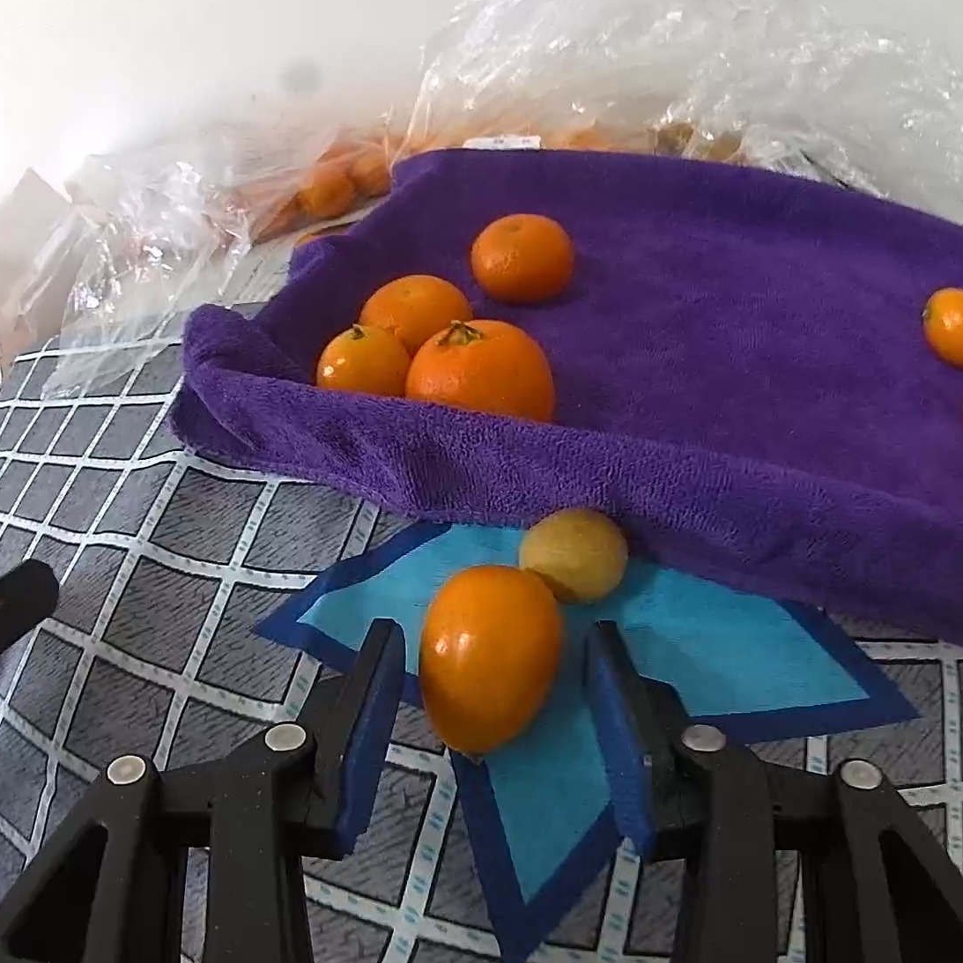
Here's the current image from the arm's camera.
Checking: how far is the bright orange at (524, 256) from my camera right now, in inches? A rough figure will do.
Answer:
The bright orange at (524, 256) sits 8 in from the camera.
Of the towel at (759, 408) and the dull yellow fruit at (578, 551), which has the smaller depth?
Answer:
Comparing the towel at (759, 408) and the dull yellow fruit at (578, 551), the smaller distance from the camera belongs to the dull yellow fruit.
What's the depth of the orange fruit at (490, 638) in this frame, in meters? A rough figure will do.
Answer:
In this image, the depth of the orange fruit at (490, 638) is roughly 0.10 m.
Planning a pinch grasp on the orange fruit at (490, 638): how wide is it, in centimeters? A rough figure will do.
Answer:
The width across the orange fruit at (490, 638) works out to 3 cm.
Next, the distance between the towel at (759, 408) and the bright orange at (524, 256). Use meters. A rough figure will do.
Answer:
From the towel at (759, 408) to the bright orange at (524, 256) it is 0.10 m.
